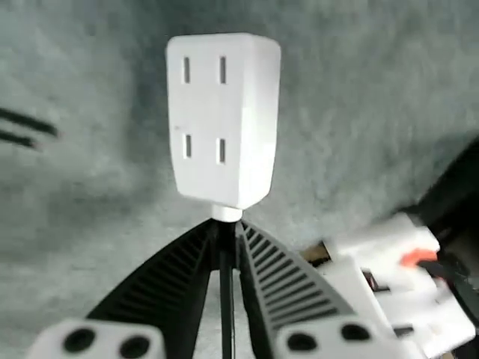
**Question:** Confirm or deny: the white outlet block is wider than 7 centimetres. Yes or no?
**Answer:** no

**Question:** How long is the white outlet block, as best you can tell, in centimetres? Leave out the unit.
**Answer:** 6.1

